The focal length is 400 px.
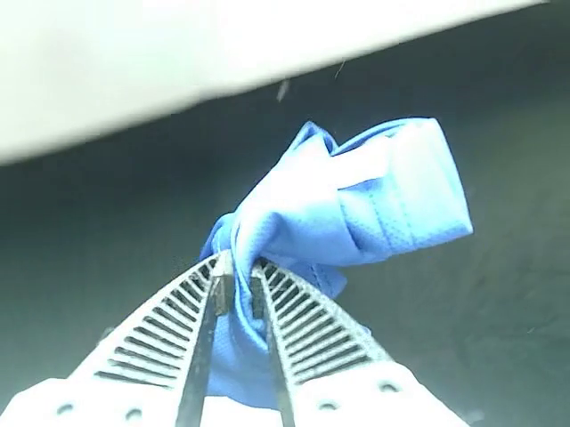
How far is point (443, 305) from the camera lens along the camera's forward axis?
0.344 meters

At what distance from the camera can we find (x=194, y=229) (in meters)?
0.450

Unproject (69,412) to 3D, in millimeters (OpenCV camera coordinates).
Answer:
(-35, 35, 70)

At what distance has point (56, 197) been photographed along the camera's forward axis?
53.6 cm

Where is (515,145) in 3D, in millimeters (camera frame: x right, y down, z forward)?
(231, -60, 392)

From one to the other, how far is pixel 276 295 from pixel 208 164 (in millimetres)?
389

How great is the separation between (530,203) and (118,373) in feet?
1.259

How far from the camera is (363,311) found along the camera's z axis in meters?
0.359

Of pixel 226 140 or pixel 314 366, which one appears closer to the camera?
pixel 314 366

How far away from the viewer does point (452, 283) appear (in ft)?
1.148

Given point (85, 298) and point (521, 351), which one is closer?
point (521, 351)

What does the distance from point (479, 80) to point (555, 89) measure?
0.071 m

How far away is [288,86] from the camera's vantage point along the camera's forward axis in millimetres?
516

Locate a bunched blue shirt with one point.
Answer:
(356, 214)

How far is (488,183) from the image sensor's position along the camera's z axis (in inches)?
15.02

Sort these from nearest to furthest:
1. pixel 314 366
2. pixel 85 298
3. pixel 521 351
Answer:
pixel 314 366, pixel 521 351, pixel 85 298

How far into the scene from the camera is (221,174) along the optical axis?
47.6 cm

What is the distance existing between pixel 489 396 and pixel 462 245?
12.2 cm
